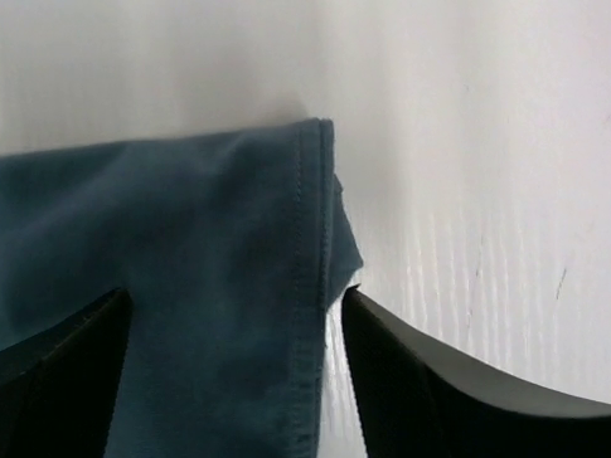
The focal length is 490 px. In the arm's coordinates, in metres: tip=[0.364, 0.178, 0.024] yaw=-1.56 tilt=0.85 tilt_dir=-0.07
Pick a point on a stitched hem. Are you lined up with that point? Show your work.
Stitched hem: at (309, 253)
Spot straight below the gripper: (237, 297)
Gap right in the image ≈ 0.021 m
Gap up in the image ≈ 0.013 m
Image right, in the arm's axes = (cos(yaw), sin(yaw)) = (cos(-1.56), sin(-1.56)) = (0.011, -1.000)
Image up, in the arm's axes = (-sin(yaw), cos(yaw)) = (1.000, 0.011)
Move = gap right * image right + gap up * image up = 0.021 * (0.011, -1.000) + 0.013 * (1.000, 0.011) = (0.013, -0.021) m
Target = tip + move = (0.364, 0.178) + (0.013, -0.021) = (0.377, 0.157) m
Length of the move = sqrt(0.013^2 + (-0.021)^2) = 0.025 m
Lined up (within 0.02 m)? 0.025 >= 0.02, so no
